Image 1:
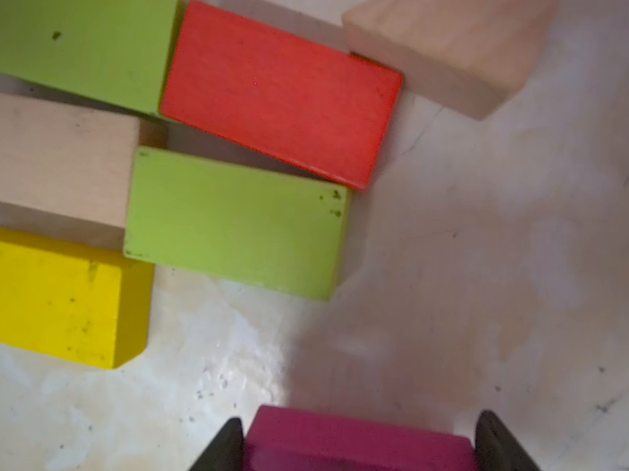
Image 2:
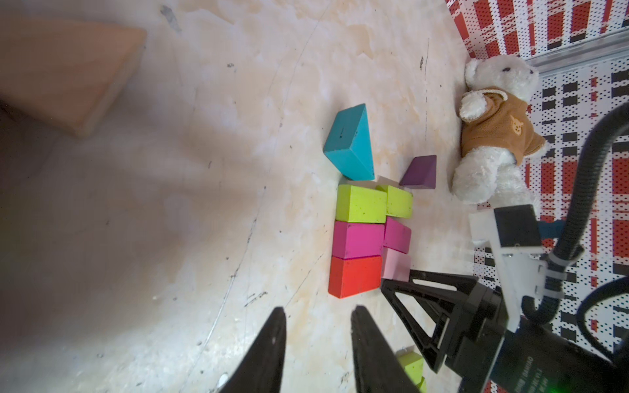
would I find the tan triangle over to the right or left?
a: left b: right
a: left
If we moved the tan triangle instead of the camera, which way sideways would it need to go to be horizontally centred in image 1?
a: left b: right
a: left
